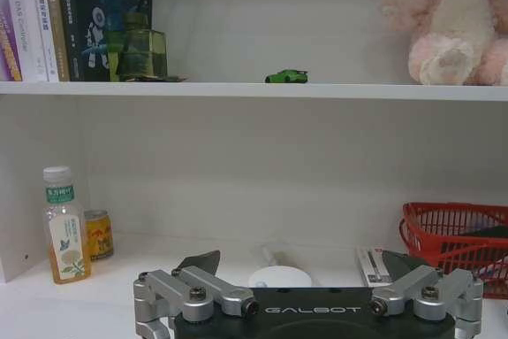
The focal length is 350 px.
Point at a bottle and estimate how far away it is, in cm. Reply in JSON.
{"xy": [64, 214], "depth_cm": 58.7}
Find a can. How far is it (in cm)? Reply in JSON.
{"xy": [99, 227], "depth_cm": 67.9}
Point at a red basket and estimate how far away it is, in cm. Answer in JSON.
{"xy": [460, 220], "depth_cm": 71.0}
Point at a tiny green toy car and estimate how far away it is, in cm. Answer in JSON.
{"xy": [287, 75], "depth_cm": 56.1}
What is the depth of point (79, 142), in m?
0.78
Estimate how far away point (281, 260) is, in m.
0.67
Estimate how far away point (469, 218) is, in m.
0.71
